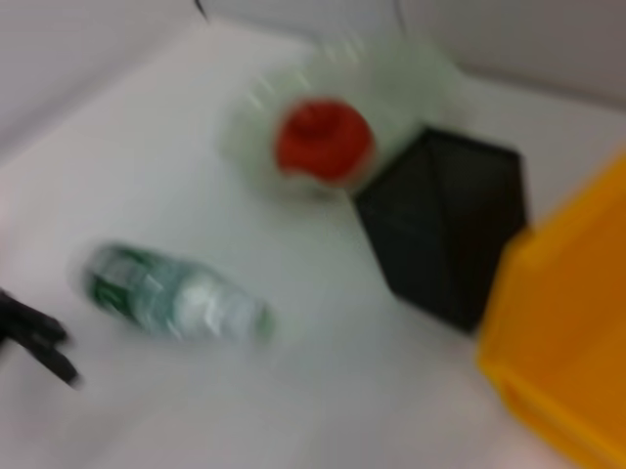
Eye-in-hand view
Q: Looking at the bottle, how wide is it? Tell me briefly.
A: 5.9 cm or so.
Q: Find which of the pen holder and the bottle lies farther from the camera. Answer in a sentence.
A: The farther one is the bottle.
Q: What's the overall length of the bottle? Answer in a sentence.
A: It's 14.7 cm long.
